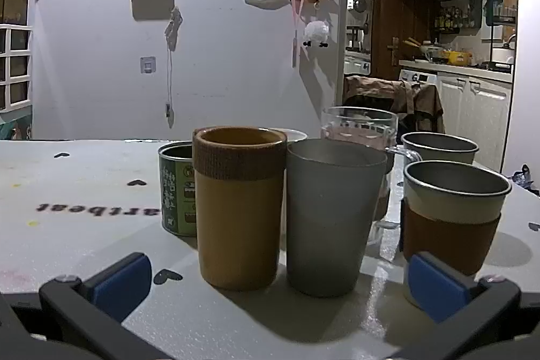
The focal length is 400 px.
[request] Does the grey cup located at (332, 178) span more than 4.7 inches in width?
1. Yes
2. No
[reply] 2.
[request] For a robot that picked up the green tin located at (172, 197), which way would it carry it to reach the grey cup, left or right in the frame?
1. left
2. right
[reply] 2.
